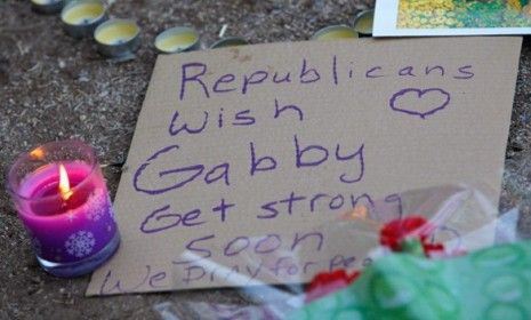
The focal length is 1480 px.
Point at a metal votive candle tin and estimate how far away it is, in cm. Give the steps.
Pixel: (335, 33)
Opposite edges: (312, 36), (356, 32)
Apparent span = √((356 - 312)² + (36 - 32)²) = 44 px
Actual span ≈ 3.7 cm
Depth = focal length · actual span / apparent span = 1480 · 3.7 / 44 = 124.5 cm
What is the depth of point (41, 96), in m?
1.25
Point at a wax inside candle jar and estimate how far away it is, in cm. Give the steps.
Pixel: (50, 189)
Opposite edges: (21, 194), (89, 174)
Apparent span = √((89 - 21)² + (194 - 174)²) = 71 px
Actual span ≈ 5.0 cm
Depth = focal length · actual span / apparent span = 1480 · 5.0 / 71 = 104.2 cm
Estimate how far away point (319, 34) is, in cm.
124.1
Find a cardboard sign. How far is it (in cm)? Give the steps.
Pixel: (299, 154)
Opposite edges: (94, 274), (515, 69)
Apparent span = √((515 - 94)² + (274 - 69)²) = 468 px
Actual span ≈ 35.3 cm
Depth = focal length · actual span / apparent span = 1480 · 35.3 / 468 = 111.6 cm
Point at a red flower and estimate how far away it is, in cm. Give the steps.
Pixel: (409, 231)
Opposite edges: (380, 231), (443, 246)
Apparent span = √((443 - 380)² + (246 - 231)²) = 65 px
Actual span ≈ 4.3 cm
Depth = focal length · actual span / apparent span = 1480 · 4.3 / 65 = 97.9 cm
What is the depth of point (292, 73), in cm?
119.3
